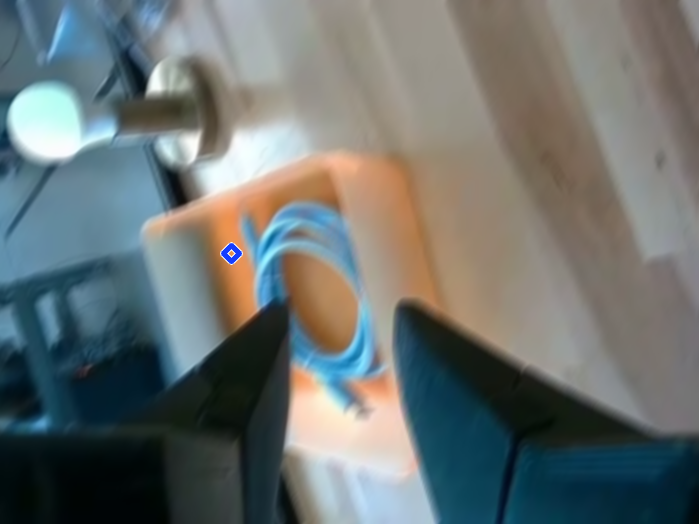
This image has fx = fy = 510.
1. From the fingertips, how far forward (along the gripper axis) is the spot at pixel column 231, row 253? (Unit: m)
Roughly 0.351 metres
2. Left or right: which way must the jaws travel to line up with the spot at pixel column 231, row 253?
Left
